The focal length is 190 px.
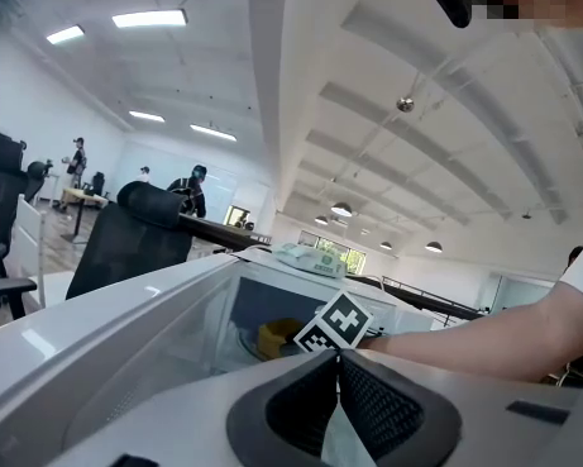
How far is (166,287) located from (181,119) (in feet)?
21.35

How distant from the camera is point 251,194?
17.828ft

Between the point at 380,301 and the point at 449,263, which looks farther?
the point at 449,263

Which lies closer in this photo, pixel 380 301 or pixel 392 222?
pixel 380 301

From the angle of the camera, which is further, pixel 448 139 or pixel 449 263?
pixel 449 263

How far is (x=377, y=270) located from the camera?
6046 mm

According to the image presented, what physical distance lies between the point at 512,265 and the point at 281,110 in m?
6.01

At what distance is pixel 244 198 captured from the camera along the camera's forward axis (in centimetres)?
547.6

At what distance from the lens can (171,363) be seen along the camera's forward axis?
0.465 ft

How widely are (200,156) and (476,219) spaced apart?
27.244 ft

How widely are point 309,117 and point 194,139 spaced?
3.31 metres

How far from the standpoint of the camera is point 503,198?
2821 mm

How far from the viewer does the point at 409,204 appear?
541.2 centimetres

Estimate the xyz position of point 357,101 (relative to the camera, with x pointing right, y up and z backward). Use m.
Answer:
(1.049, 2.389, -2.972)

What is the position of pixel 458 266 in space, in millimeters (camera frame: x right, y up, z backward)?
(5026, -917, -4361)

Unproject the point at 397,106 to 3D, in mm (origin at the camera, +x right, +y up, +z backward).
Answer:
(1081, 1442, -1718)

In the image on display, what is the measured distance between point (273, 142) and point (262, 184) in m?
3.05

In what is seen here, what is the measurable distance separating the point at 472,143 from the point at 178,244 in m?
4.19

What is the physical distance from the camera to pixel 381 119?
9.834 feet

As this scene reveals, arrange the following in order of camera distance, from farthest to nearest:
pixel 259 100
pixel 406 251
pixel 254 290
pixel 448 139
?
1. pixel 406 251
2. pixel 448 139
3. pixel 259 100
4. pixel 254 290

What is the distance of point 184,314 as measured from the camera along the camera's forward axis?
0.482 feet

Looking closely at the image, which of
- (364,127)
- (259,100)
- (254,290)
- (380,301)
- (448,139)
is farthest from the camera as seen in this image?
(364,127)

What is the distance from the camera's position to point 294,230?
6.37 m
